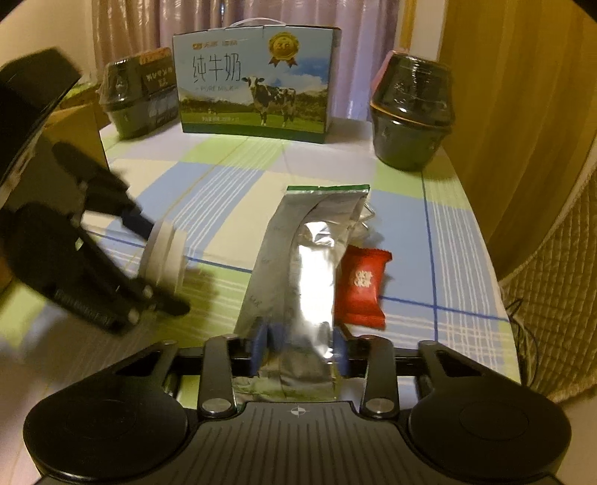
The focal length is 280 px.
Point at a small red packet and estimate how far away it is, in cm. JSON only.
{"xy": [361, 265], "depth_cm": 22.3}
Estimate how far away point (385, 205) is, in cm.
32.5
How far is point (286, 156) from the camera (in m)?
0.400
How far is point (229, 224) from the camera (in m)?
0.289
